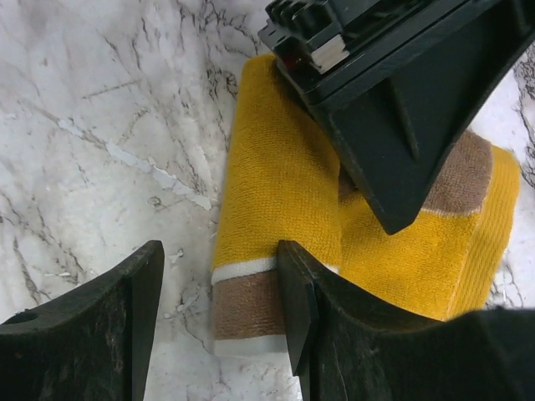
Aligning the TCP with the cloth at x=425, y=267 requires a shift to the right.
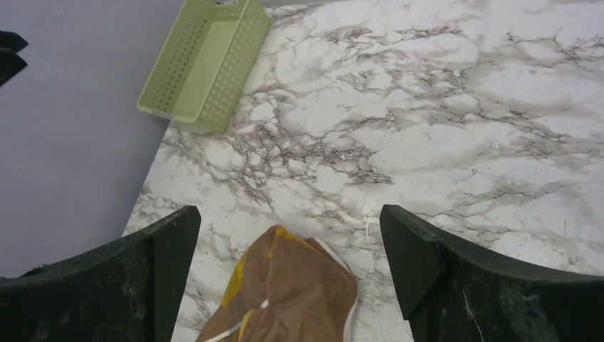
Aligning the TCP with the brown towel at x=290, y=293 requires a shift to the left.
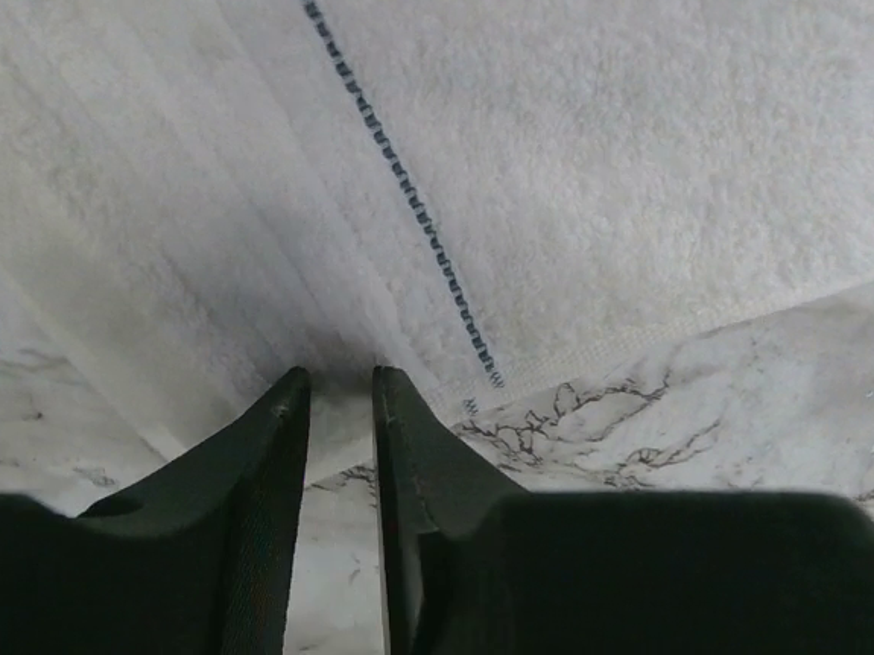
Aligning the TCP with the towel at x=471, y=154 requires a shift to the right.
